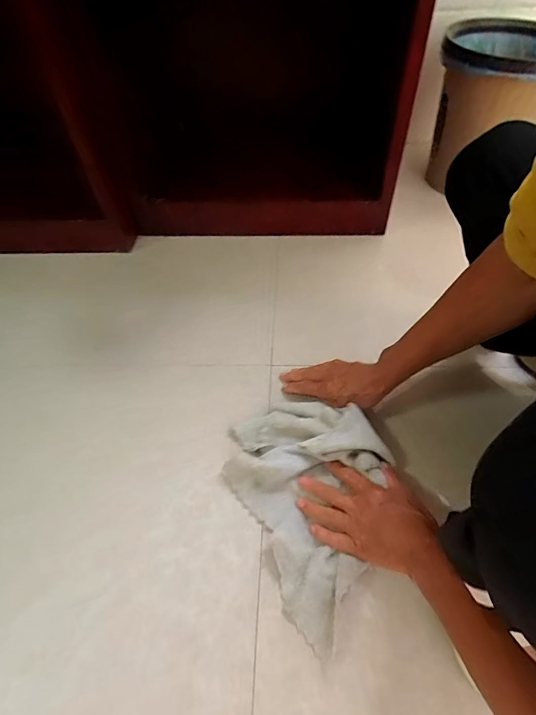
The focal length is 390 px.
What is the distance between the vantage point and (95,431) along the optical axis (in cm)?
56.8

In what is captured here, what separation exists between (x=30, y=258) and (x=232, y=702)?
0.87 metres

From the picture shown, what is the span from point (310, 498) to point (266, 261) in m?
0.56

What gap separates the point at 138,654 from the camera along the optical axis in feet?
1.32

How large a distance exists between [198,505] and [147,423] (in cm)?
14.6

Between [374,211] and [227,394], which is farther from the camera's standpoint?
[374,211]

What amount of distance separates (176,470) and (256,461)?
0.12 meters

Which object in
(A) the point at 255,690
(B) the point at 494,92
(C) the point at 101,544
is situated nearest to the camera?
(A) the point at 255,690

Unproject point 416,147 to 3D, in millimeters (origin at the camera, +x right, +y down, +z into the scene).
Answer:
(395, -560, 1049)

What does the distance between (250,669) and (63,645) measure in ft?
0.64

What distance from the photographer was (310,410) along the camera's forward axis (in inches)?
21.25

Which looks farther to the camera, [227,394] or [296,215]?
[296,215]

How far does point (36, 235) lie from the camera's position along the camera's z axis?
844 mm

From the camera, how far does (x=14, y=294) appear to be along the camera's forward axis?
0.77 m

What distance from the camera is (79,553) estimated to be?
467 mm

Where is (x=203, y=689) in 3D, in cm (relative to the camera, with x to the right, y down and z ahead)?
(-6.3, 32.6, 38.5)

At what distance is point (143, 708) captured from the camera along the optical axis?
37.7 cm

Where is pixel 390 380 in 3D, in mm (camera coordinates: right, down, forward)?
(153, 29, 490)

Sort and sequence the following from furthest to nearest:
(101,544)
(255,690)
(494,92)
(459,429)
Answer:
(494,92)
(459,429)
(101,544)
(255,690)

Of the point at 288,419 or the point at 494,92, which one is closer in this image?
the point at 288,419

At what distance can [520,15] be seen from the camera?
911 mm

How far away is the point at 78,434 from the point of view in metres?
0.56

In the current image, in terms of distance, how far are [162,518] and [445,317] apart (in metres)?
0.41
